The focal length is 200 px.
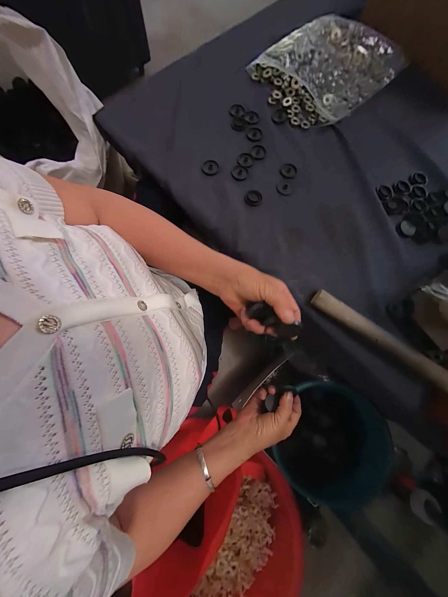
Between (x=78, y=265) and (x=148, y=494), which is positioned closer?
(x=78, y=265)

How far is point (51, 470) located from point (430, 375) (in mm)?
448

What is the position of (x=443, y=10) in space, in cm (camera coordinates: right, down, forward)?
(63.2, -83.1, 58.5)

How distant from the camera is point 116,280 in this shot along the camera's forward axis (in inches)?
8.21

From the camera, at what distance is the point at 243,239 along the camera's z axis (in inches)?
15.16

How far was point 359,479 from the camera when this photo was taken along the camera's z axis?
18.10 inches

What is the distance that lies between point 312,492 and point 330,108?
901 mm

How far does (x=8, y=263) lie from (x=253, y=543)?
3.038 ft

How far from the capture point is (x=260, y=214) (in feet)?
1.301

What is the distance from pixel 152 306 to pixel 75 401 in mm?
114

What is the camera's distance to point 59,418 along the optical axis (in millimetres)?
123

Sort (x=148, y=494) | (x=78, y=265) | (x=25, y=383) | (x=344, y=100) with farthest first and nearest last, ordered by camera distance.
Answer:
(x=344, y=100) > (x=148, y=494) > (x=78, y=265) > (x=25, y=383)

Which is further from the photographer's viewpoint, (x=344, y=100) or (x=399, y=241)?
(x=344, y=100)

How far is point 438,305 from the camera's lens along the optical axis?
334mm

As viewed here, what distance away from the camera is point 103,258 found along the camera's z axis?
0.212 metres

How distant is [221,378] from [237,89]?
862 mm

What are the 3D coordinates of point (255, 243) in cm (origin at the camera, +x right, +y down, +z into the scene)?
(5.9, -10.4, 38.2)

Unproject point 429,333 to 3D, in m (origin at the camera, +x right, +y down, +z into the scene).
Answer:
(0.329, 0.056, 0.325)

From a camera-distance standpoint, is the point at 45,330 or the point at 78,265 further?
the point at 78,265

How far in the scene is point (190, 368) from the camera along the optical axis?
22.9 cm

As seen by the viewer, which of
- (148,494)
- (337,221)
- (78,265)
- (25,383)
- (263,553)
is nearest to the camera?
(25,383)

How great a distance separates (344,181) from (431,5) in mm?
687

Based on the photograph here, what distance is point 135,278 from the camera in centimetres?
23.2
